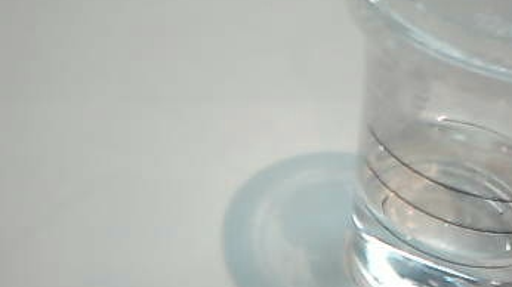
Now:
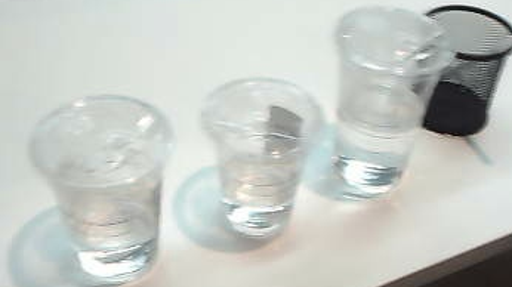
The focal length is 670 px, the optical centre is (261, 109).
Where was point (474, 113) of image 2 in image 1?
out of view
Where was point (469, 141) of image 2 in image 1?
out of view
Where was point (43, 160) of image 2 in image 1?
[385, 0]
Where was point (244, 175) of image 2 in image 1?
out of view
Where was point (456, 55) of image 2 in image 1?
out of view
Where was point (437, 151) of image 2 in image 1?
out of view
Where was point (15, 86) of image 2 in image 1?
out of view
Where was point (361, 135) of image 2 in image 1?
out of view
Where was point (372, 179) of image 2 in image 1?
out of view
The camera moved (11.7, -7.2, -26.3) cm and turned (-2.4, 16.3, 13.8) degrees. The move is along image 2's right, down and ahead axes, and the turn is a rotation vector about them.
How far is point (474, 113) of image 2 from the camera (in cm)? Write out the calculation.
In image 1: out of view, so can't triangulate
Estimated depth ≈ 66.4 cm
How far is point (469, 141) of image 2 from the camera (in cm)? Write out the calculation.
In image 1: out of view, so can't triangulate
Estimated depth ≈ 66.7 cm
